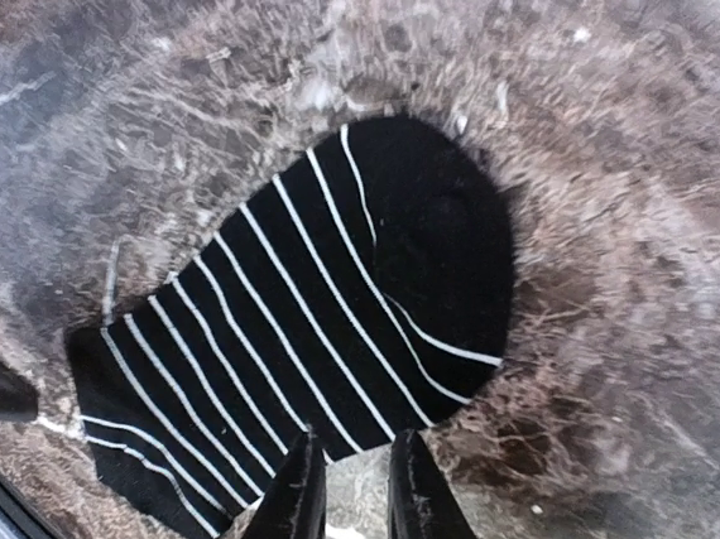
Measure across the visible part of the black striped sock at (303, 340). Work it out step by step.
True size: about 8.5 cm
Endpoints: (218, 231), (383, 444)
Size in the image = sqrt((383 - 218)^2 + (444 - 231)^2) = 269 px
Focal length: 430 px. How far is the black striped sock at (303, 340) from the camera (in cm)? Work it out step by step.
Distance = focal length * true size / size in the image = 430 * 8.5 / 269 = 13.6 cm
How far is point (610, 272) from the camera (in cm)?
10.5
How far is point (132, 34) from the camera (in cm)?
14.0
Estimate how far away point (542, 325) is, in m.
0.112
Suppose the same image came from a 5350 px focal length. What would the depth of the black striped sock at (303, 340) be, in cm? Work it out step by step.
Distance = focal length * true size / size in the image = 5350 * 8.5 / 269 = 169.1 cm
